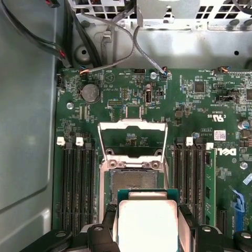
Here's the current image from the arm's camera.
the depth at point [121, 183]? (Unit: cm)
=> 22.7
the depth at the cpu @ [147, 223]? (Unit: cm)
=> 14.3
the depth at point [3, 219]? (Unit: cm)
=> 15.6
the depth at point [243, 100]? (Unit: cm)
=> 22.7
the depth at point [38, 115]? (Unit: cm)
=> 20.9
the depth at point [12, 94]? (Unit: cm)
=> 16.6
